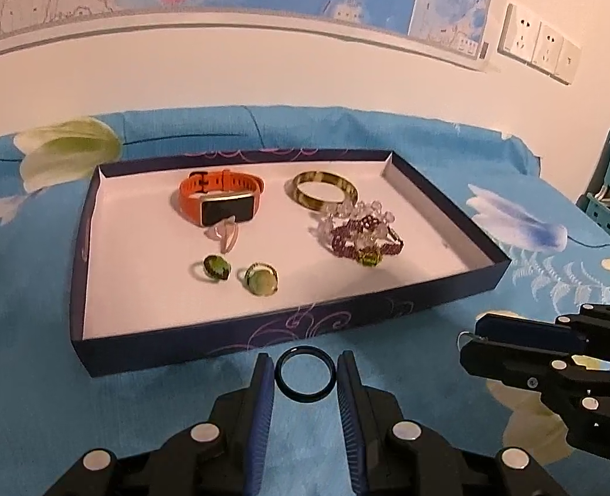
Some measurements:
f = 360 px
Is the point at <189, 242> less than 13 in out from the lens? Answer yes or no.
yes
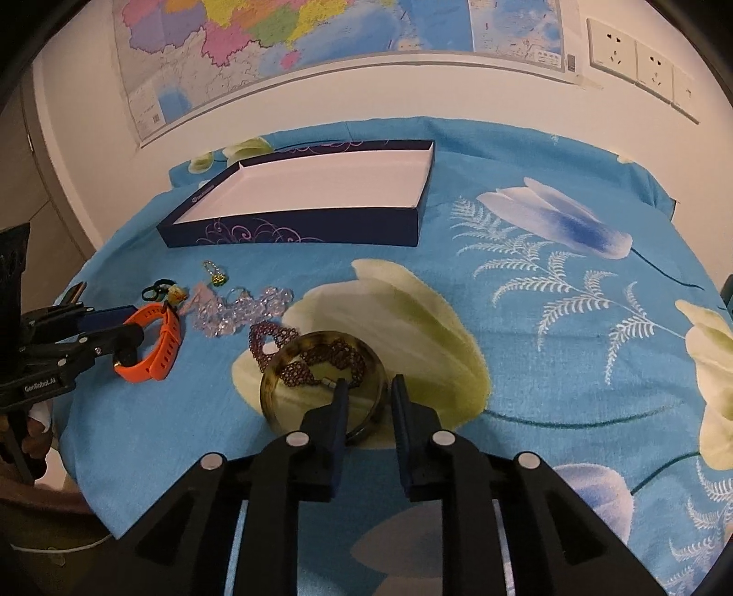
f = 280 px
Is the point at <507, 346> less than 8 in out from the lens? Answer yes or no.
yes
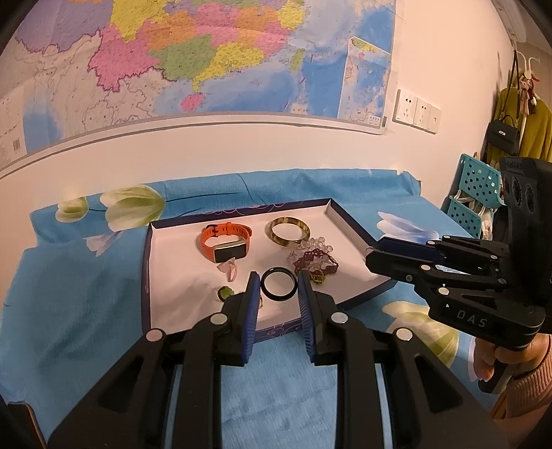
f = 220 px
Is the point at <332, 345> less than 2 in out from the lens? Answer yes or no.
no
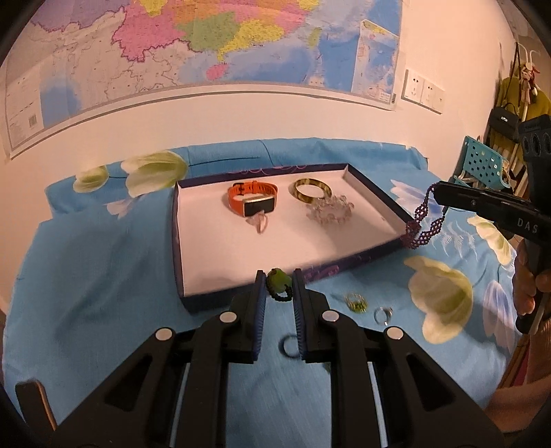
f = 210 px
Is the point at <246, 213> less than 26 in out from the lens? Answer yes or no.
yes
